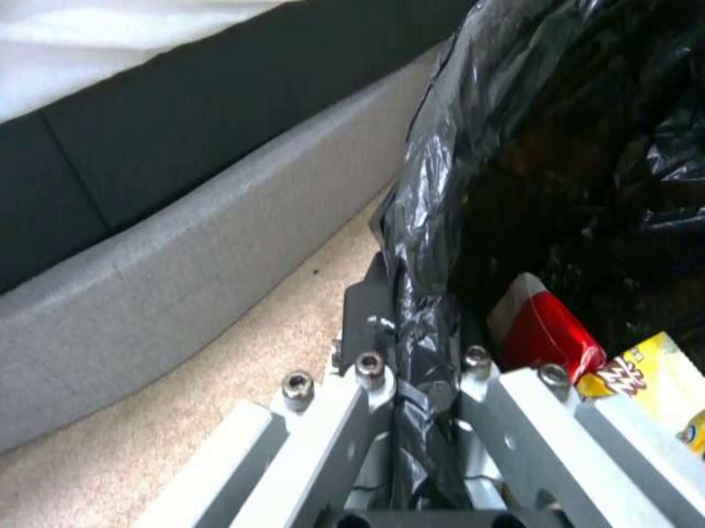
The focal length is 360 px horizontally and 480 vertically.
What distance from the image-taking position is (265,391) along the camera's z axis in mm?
536

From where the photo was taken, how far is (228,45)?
0.415 metres

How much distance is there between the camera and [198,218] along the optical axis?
47.1 cm

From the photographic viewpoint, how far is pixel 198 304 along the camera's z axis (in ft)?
1.761

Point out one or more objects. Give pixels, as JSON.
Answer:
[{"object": "liner", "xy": [419, 353]}, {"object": "red packet", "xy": [544, 331]}]

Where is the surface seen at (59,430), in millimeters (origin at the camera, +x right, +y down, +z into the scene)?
(-450, 190, 557)

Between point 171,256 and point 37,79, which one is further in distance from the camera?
point 171,256

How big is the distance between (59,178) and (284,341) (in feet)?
1.067

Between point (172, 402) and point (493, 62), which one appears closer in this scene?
point (493, 62)

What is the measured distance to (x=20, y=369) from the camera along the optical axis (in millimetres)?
454

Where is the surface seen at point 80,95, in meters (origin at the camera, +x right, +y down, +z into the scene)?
(-0.271, -0.130, 0.360)

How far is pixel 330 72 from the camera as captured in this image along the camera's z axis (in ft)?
1.686

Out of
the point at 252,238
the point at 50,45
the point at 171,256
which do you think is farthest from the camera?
the point at 252,238

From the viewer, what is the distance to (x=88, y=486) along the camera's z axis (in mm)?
507

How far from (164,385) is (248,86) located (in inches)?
14.83

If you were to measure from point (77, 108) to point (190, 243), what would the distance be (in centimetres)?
16.3

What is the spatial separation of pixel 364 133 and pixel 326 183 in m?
0.091

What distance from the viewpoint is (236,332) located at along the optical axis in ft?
1.969
